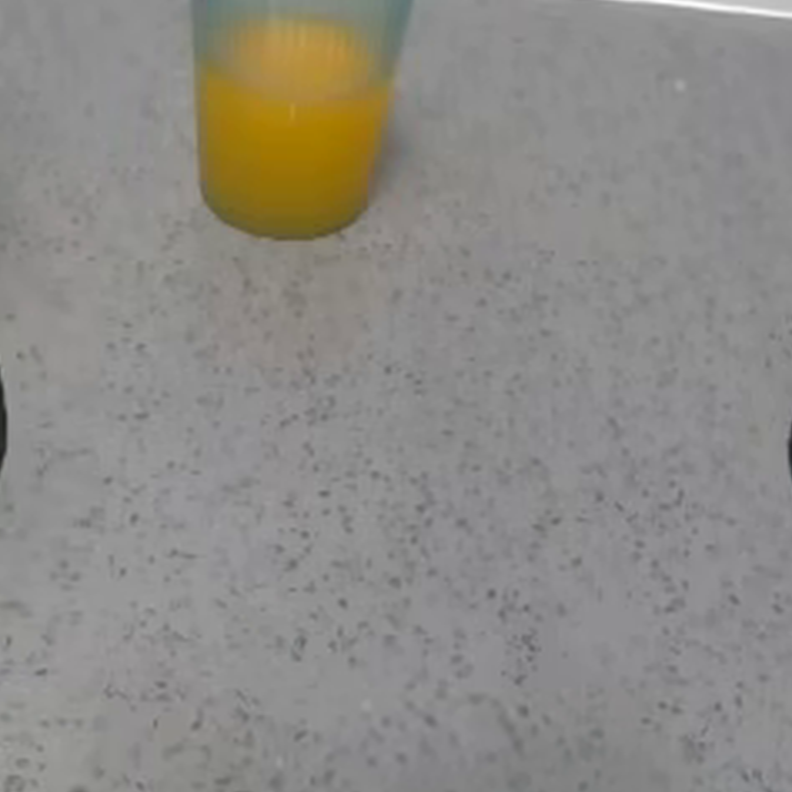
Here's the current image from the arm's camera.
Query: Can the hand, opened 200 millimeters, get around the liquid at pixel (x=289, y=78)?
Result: Yes.
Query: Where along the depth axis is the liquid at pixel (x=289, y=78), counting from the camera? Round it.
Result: Around 15 inches.
